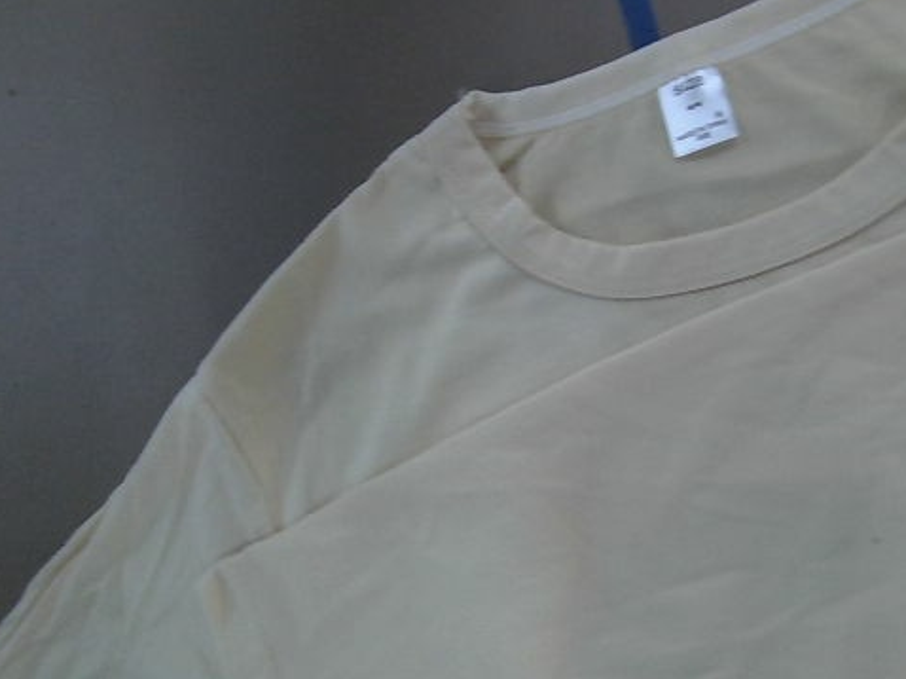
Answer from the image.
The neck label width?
2.1 cm
